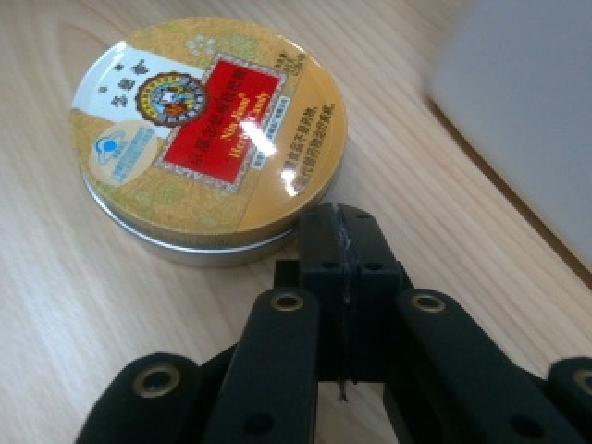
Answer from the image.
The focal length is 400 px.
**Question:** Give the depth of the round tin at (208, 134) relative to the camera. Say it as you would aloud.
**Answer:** One hundred millimetres

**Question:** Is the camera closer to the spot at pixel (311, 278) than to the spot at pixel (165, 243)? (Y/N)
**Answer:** Y

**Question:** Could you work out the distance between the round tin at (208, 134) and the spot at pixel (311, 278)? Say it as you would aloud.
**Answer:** Forty-eight millimetres

